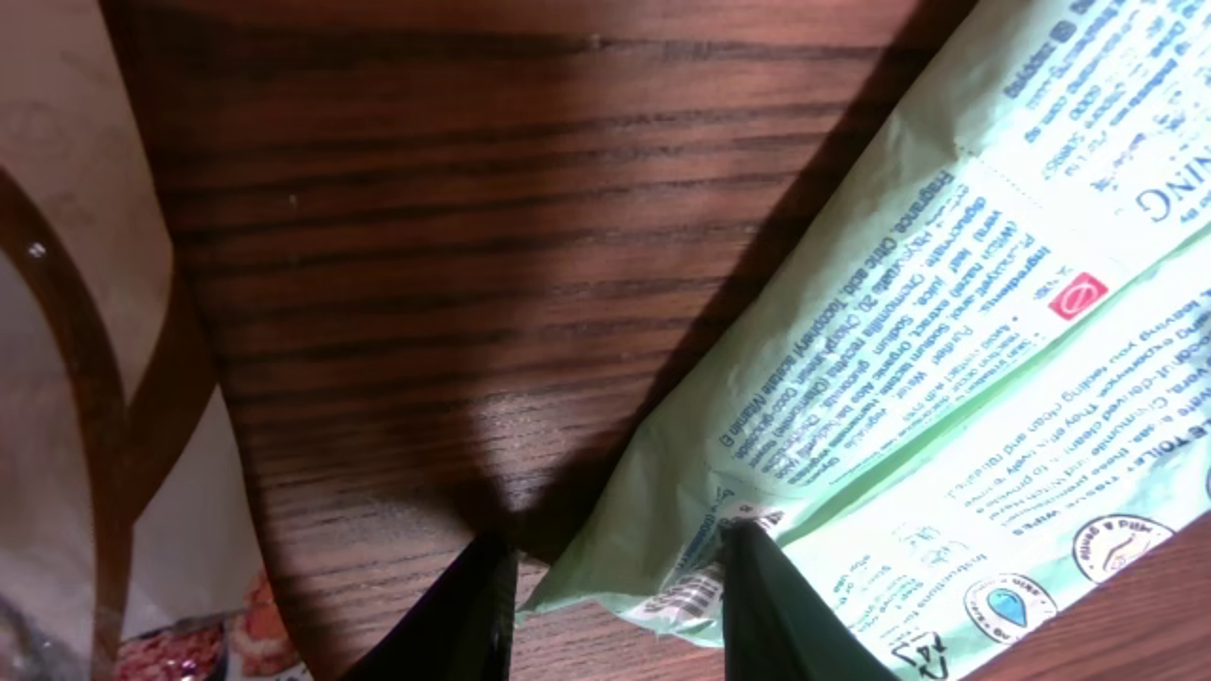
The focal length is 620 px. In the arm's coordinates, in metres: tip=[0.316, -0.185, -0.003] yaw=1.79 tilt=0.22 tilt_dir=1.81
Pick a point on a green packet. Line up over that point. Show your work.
Green packet: pixel (939, 409)
Going straight down, the gripper lands at: (600, 559)
Offset right in the image ≈ 0.043 m
Offset up in the image ≈ 0.029 m
Image right, in the arm's axes = (cos(yaw), sin(yaw)) = (cos(1.79), sin(1.79)) = (-0.217, 0.976)
Image up, in the arm's axes = (-sin(yaw), cos(yaw)) = (-0.976, -0.217)
Move = offset right · image right + offset up · image up = 0.043 · (-0.217, 0.976) + 0.029 · (-0.976, -0.217) = (-0.038, 0.036) m
New position = tip + move = (0.316, -0.185) + (-0.038, 0.036) = (0.278, -0.149) m
Length of the move = √((-0.038)² + 0.036²) = 0.052 m
Lined up before moving (within 0.02 m)? 0.052 ≥ 0.02, so no
